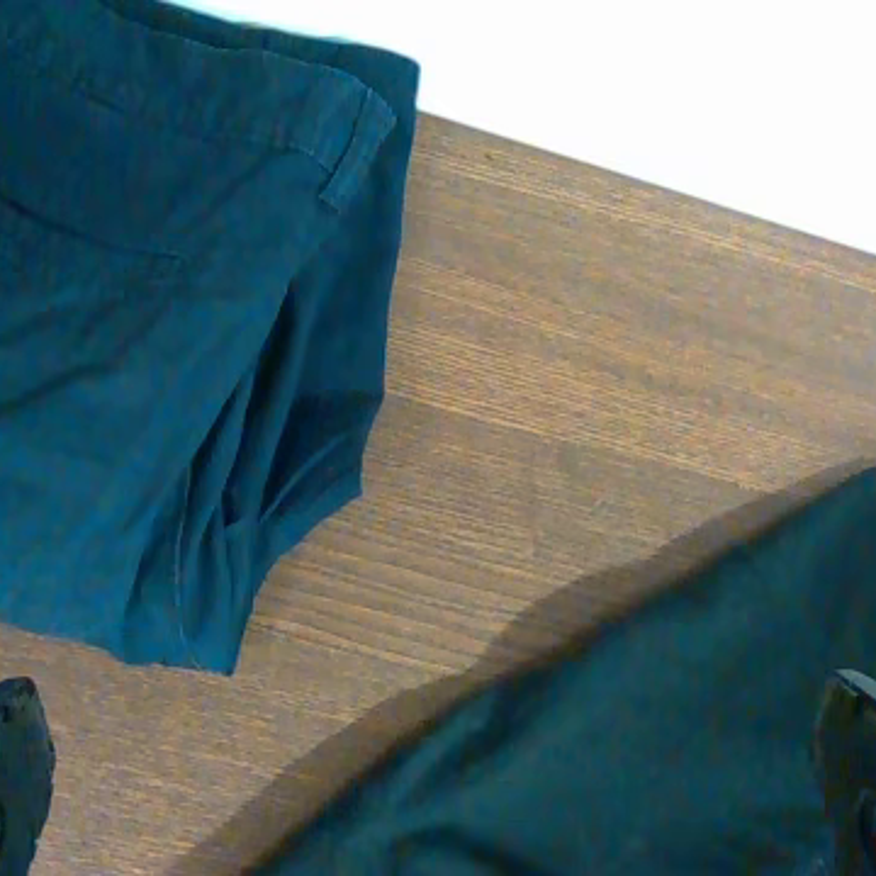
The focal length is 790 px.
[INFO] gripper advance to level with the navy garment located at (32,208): 9 in
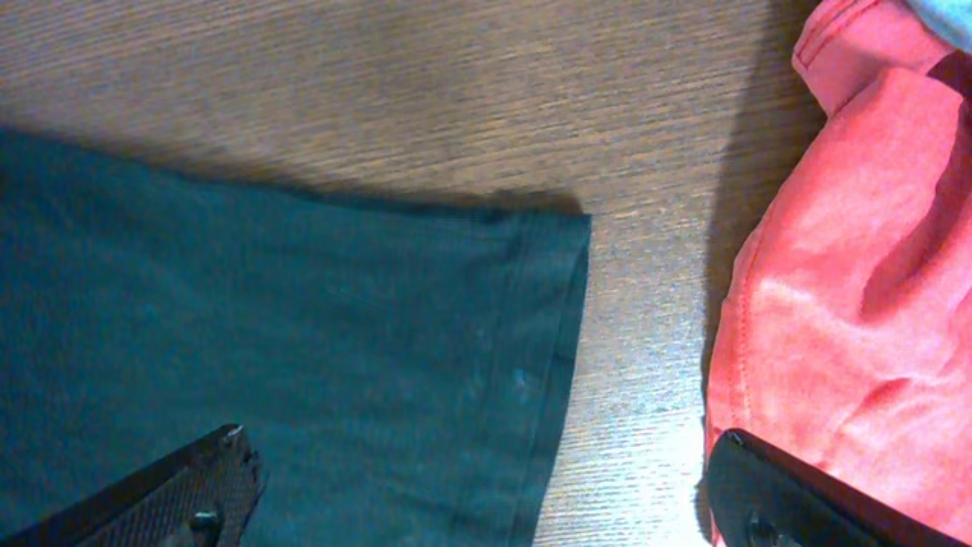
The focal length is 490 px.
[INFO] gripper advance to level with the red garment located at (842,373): 3 in
